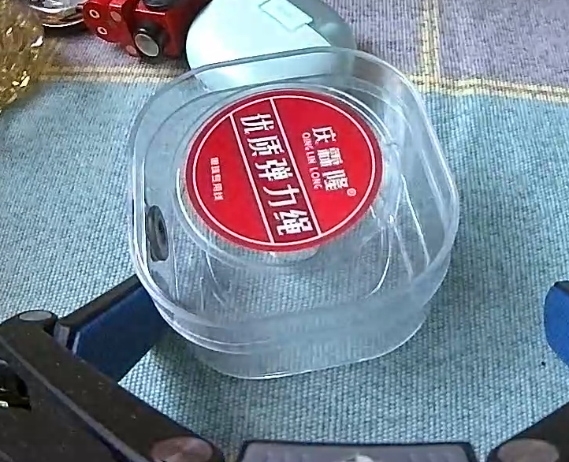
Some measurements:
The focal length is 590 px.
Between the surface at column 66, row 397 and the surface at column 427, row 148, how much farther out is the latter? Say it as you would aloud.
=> Five centimetres
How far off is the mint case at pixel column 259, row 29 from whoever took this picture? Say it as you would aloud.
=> Eighteen centimetres
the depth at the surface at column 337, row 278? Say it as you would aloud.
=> Twelve centimetres
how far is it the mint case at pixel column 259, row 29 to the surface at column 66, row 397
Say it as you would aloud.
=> Fourteen centimetres
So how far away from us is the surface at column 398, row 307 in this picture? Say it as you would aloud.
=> Thirteen centimetres
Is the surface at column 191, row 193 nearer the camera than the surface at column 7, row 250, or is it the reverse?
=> The surface at column 191, row 193
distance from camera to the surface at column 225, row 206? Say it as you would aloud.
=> Twelve centimetres
